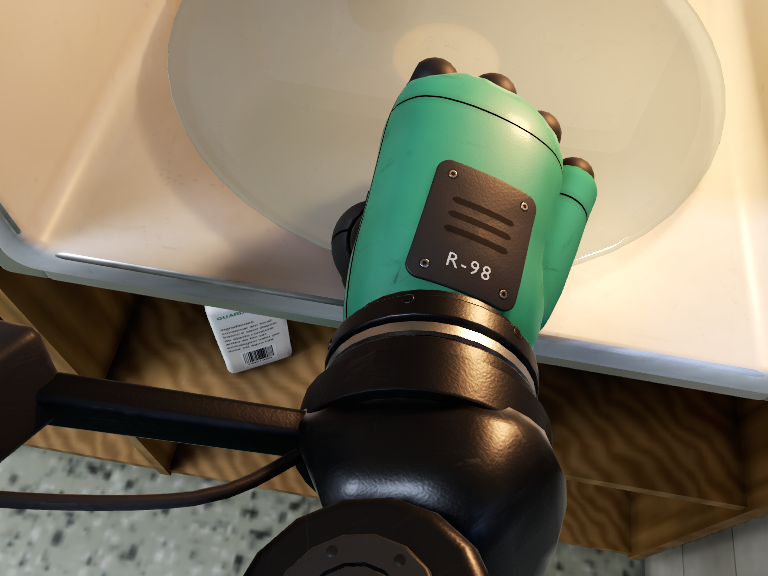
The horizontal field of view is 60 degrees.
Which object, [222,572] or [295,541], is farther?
[222,572]

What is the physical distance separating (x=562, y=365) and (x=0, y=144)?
0.848 ft

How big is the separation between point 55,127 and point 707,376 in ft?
1.027

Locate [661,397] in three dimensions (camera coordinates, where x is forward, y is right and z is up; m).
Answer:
(0.809, 0.339, -0.134)

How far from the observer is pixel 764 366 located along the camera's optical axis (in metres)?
0.289

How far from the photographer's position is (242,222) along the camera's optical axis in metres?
0.313

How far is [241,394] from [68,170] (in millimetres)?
505

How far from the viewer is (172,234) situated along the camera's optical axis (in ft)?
1.009

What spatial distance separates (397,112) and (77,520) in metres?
1.147

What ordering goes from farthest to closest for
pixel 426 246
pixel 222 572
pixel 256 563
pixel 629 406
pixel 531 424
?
pixel 222 572 → pixel 629 406 → pixel 426 246 → pixel 531 424 → pixel 256 563

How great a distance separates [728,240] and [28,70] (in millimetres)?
324

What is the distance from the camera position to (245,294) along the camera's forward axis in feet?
0.984

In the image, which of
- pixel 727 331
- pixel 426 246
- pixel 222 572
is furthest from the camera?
pixel 222 572

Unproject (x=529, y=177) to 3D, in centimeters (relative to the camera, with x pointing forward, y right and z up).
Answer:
(20.8, 4.6, 3.5)

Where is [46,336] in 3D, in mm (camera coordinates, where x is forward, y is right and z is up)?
(638, -325, -47)

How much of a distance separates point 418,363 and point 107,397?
0.067 metres

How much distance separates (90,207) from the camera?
31.3cm

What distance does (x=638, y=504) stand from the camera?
105.7cm

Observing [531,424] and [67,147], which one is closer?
[531,424]

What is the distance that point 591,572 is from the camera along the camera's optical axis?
3.702ft

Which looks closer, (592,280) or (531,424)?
(531,424)

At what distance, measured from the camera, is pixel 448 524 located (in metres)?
0.120

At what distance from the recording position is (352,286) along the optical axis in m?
0.194
